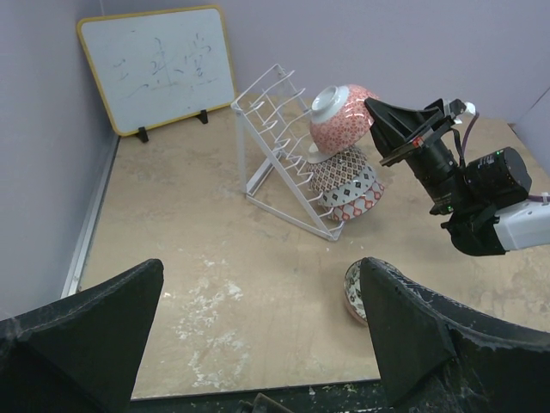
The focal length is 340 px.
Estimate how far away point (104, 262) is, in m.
0.538
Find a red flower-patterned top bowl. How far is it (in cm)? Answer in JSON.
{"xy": [342, 120], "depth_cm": 46.0}
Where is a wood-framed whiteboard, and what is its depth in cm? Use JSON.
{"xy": [161, 68], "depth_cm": 68.4}
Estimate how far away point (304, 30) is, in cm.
78.3
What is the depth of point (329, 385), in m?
0.492
